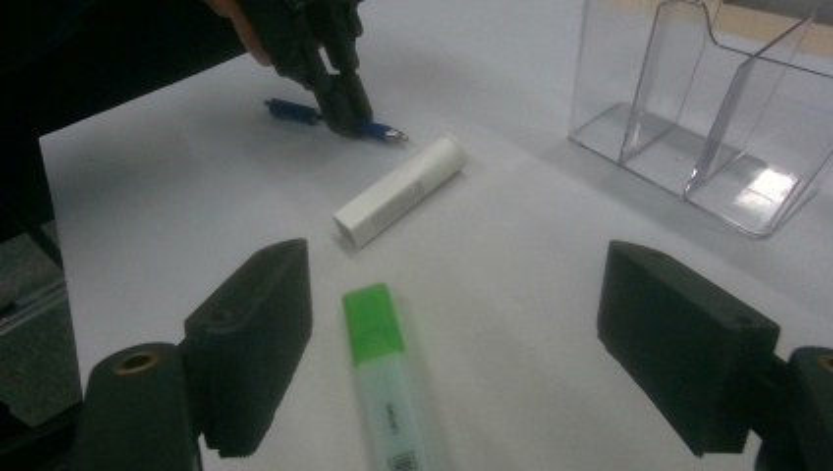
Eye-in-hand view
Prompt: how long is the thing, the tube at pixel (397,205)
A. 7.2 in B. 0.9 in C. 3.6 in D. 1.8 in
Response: C

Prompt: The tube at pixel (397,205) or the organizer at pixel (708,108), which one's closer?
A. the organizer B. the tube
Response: A

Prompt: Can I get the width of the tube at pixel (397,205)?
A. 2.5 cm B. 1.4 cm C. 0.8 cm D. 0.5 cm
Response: A

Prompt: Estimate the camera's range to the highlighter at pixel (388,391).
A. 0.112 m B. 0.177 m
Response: B

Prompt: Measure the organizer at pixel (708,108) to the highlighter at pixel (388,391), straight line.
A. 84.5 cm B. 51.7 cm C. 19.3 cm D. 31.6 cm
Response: C

